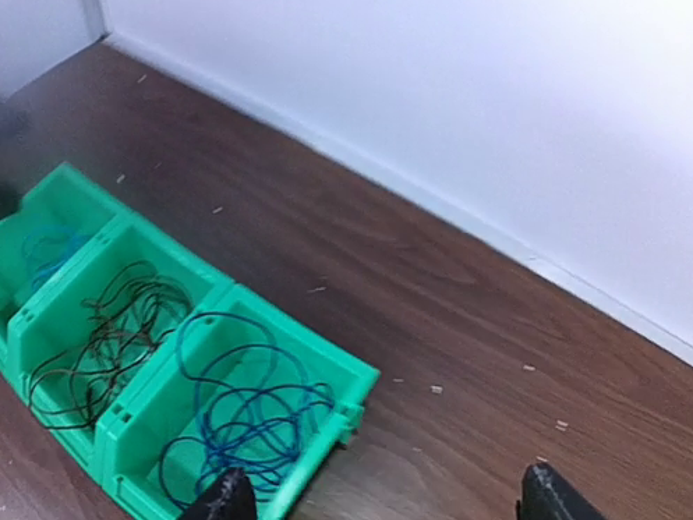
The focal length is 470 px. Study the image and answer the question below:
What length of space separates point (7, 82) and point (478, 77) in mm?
775

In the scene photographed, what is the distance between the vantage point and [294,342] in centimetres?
31.9

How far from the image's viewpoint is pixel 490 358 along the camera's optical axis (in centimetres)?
39.3

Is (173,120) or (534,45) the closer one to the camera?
(534,45)

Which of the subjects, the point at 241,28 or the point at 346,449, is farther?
the point at 241,28

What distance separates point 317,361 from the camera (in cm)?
31.9

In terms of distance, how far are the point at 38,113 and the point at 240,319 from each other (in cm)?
53.0

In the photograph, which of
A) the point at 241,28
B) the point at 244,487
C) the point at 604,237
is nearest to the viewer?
the point at 244,487

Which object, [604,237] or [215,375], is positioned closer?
[215,375]

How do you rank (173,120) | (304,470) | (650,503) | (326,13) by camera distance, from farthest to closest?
(173,120), (326,13), (650,503), (304,470)

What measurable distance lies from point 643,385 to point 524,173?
0.769 ft

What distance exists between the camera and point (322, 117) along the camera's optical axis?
1.801 feet

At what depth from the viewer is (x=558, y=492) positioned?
0.247 feet

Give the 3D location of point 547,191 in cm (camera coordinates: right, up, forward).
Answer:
(18.9, 6.4, 41.6)

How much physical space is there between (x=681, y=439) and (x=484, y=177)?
32.5 cm

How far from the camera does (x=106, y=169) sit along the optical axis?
1.696 feet

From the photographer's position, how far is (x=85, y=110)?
585 millimetres

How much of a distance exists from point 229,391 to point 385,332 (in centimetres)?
14.2

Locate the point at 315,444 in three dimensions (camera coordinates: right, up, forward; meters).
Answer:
(-0.020, -0.113, 0.275)

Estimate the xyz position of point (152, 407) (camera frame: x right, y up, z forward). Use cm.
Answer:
(-13.1, -9.9, 29.1)

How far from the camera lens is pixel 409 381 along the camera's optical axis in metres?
0.381

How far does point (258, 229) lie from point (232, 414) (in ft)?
0.624

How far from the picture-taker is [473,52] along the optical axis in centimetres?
36.8
